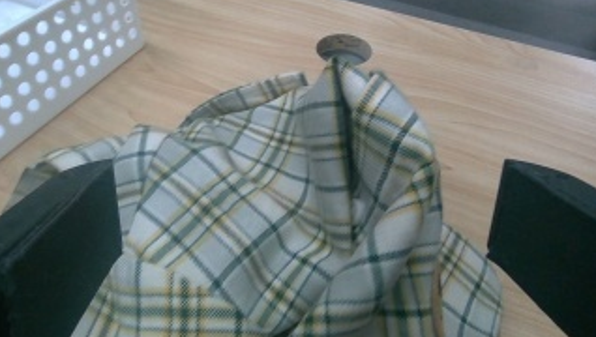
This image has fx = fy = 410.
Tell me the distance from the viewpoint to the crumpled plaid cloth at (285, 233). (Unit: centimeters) The camera is 16.3 centimeters from the crumpled plaid cloth at (285, 233).
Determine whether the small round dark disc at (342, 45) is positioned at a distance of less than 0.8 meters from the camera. Yes
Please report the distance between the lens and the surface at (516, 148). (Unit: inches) It's roughly 11.8 inches from the lens.
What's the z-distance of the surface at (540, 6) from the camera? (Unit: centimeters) The depth is 161.5 centimeters.
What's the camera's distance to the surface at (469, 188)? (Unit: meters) That's 0.274 meters.
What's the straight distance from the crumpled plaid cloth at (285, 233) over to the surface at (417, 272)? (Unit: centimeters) 5.2 centimeters
